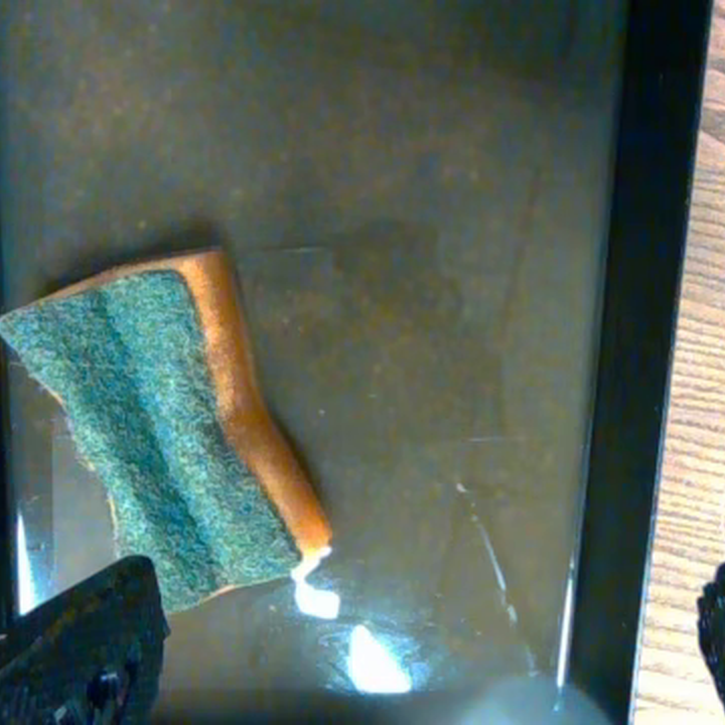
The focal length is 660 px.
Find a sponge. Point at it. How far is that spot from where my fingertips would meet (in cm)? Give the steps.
Where the fingertips would meet: pixel (425, 595), depth: about 9.5 cm
Sponge: pixel (131, 343), depth: about 16.5 cm
Forward = object depth - fingertip depth = 16.5 - 9.5 = 7.0 cm
Right of the fingertips: about -7.5 cm
Down from the fingertips: about -3.9 cm
Distance = sqrt(forward^2 + right^2 + down^2) = sqrt(7.0^2 + (-7.5)^2 + (-3.9)^2) = 11.0 cm
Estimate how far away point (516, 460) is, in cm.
20.5
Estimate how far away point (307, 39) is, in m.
0.180
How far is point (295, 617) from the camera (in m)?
0.208
